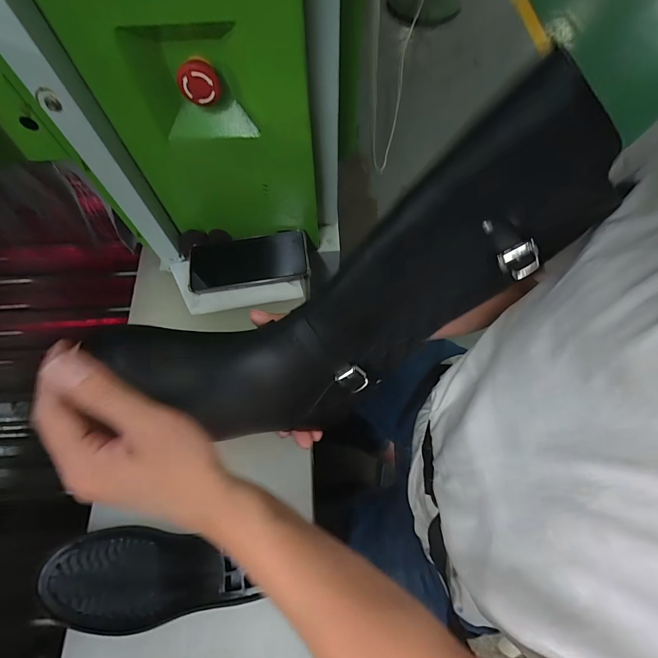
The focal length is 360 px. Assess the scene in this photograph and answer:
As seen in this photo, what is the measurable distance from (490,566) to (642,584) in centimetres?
12.9

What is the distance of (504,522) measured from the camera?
11.14 inches

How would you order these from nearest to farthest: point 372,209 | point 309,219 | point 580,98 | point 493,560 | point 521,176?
1. point 580,98
2. point 521,176
3. point 493,560
4. point 309,219
5. point 372,209

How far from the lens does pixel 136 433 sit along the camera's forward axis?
0.23 meters

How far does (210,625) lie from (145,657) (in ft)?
0.21

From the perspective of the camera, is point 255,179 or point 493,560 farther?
point 255,179

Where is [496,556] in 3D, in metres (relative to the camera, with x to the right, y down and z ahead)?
(0.133, 0.181, 0.283)

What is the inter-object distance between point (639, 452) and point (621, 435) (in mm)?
12

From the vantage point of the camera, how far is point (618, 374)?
200 mm

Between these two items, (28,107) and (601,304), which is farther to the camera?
(28,107)

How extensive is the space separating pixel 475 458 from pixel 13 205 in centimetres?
62.0

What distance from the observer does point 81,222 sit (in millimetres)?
496

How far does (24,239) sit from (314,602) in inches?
22.77

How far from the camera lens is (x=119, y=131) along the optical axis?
36.0 centimetres

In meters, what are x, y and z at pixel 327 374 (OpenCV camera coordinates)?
(-0.001, 0.038, 0.301)

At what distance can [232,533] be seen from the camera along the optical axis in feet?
0.79

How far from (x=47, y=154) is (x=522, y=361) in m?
0.51

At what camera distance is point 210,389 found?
0.30m

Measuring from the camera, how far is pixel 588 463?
214mm

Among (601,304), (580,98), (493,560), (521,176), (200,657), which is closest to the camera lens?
(580,98)

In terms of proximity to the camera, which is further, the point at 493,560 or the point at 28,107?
the point at 28,107

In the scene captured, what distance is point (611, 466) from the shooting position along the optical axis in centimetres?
20.0

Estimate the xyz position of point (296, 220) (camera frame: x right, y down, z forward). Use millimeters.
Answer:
(-45, -151, 495)
